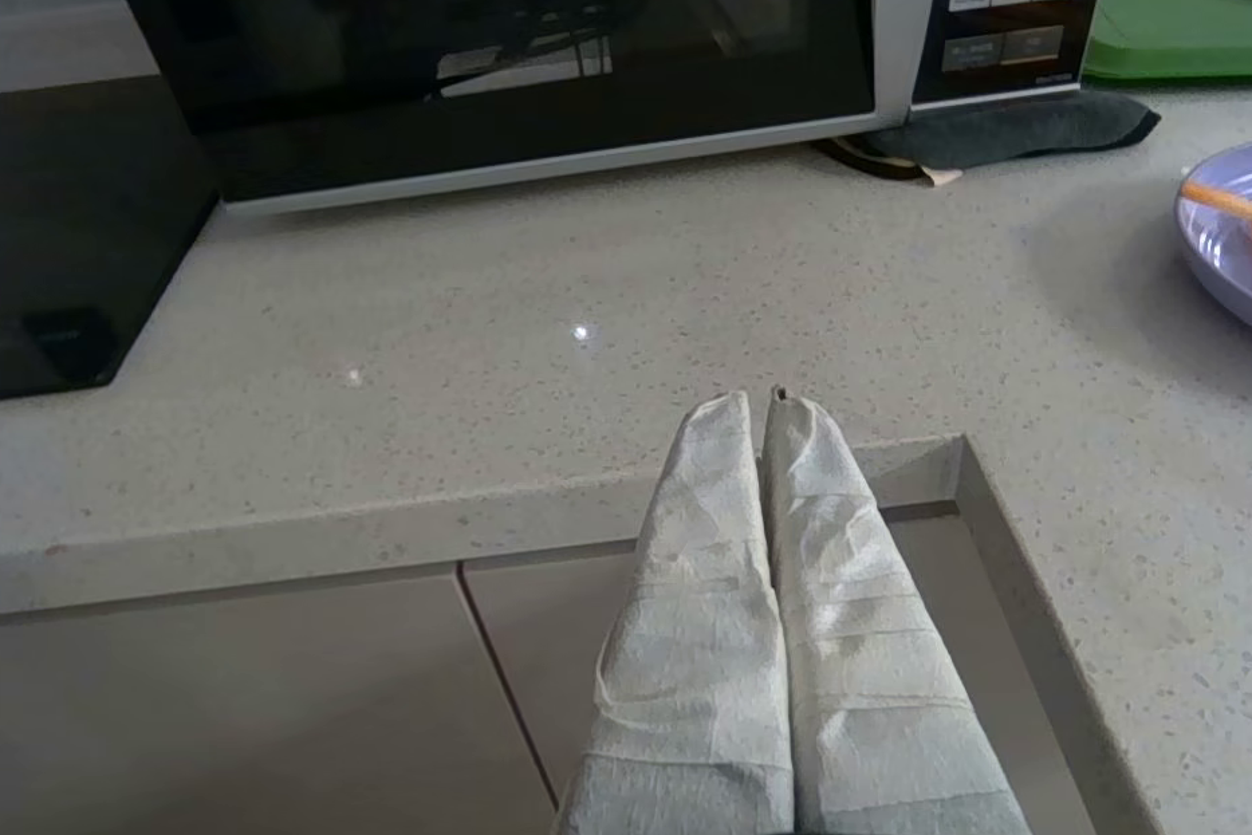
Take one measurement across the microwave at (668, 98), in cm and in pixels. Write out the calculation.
Actual size ≈ 44.4 cm
Edge pixels: (174, 98), (1000, 98)
Size in the image = 1000 - 174 = 826 px
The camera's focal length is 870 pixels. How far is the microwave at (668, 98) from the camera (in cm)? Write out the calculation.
Distance from the camera = focal length × actual size / size in the image = 870 × 44.4 / 826 = 46.8 cm
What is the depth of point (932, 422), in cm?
33.4
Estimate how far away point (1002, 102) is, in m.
0.491
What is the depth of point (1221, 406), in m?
0.323
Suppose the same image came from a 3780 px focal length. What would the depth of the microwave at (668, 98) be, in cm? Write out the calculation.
Distance from the camera = focal length × actual size / size in the image = 3780 × 44.4 / 826 = 203.2 cm
